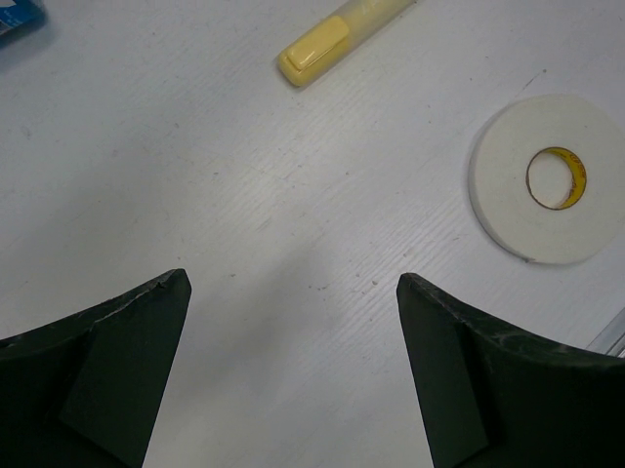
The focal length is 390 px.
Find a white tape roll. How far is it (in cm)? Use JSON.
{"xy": [561, 124], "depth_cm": 24.8}
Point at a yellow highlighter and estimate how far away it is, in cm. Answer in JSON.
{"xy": [358, 19], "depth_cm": 23.2}
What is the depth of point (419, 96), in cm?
24.9
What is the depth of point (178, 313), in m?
0.141
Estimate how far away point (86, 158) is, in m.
0.232
